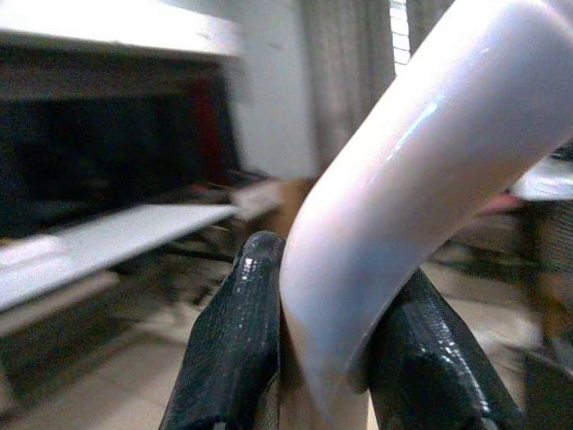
<question>Tell me the distance between the camera and the point at <341, 334>. Report lengths in centimeters. No need to be exact. Write numbers in words.</question>
<answer>Six centimetres.</answer>
<question>Could you check if the point at <329, 255> is closer to the camera than 10 centimetres? (yes/no)</question>
<answer>Yes.</answer>
<question>Tell me the distance from the viewpoint to the point at <422, 188>. Report lengths in centimeters. No need to be exact. Write numbers in words.</question>
<answer>Six centimetres.</answer>
